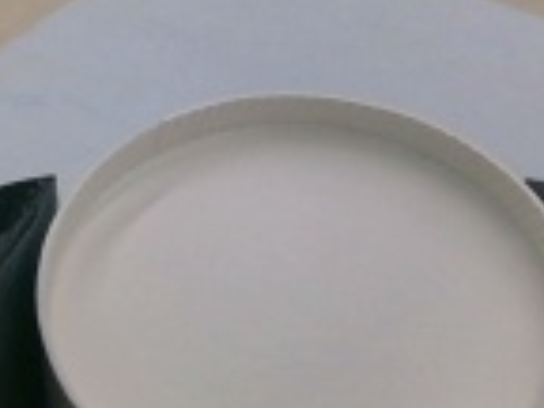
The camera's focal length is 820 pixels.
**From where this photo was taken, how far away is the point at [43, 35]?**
402 mm.

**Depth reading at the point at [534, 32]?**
435 mm.

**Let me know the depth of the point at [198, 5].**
429 mm.

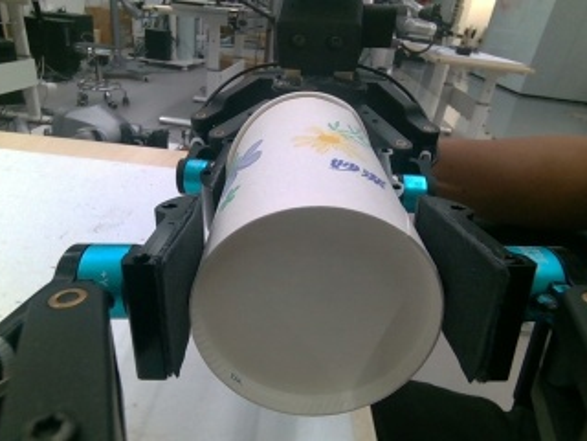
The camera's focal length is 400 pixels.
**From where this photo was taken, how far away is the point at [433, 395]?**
393 mm.

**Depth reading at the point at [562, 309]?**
66 mm.

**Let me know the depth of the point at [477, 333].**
75 mm.

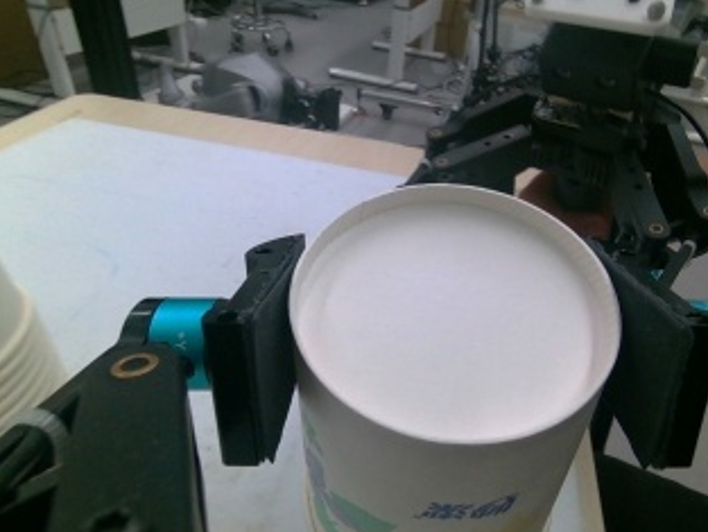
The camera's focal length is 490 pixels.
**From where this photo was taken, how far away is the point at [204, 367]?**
83 mm.

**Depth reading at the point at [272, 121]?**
1963 mm.

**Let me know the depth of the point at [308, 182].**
467 mm.

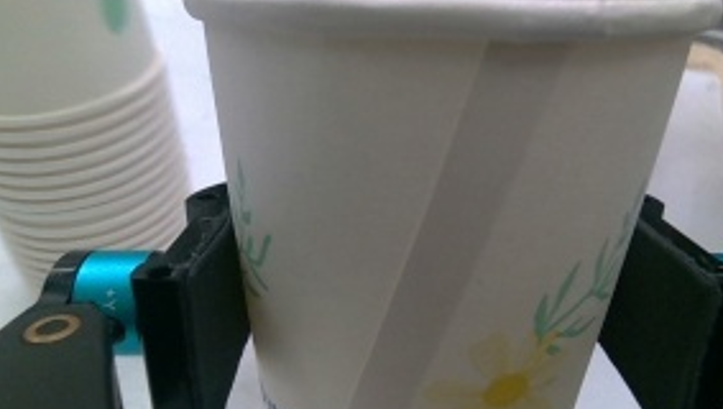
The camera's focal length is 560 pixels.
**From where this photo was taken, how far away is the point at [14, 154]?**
168 mm.

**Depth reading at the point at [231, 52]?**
62 mm.

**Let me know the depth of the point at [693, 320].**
72 mm.

